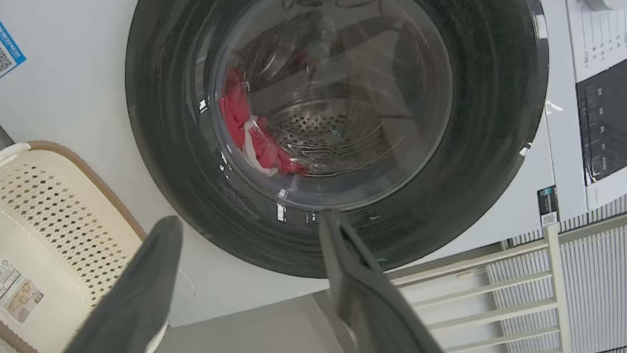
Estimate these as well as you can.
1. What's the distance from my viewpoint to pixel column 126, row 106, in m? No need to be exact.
0.42 meters
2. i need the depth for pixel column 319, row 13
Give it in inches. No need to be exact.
16 inches
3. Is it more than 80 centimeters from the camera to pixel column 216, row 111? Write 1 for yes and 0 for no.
0
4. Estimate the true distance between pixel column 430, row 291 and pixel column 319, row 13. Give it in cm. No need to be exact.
121 centimeters
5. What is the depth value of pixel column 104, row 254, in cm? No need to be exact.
49 centimeters
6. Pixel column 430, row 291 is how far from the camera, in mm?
1378 millimeters
